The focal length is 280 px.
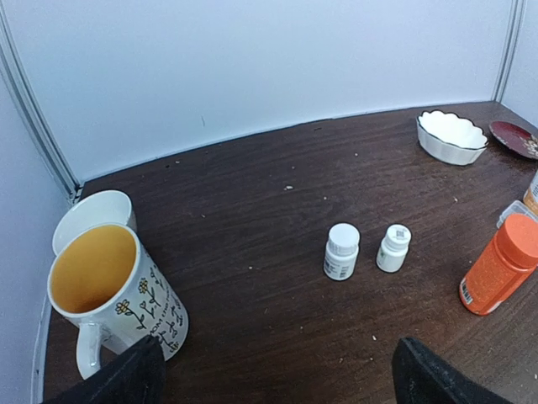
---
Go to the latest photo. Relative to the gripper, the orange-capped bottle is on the right.
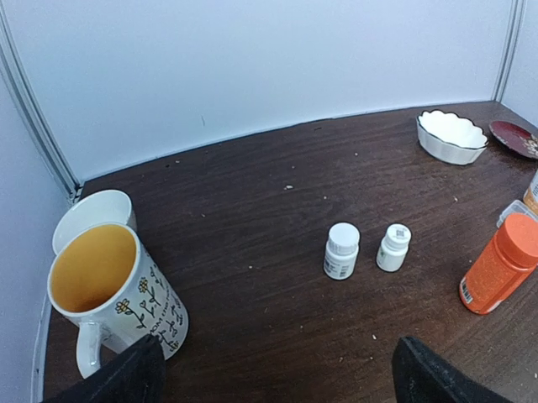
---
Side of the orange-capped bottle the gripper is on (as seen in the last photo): left
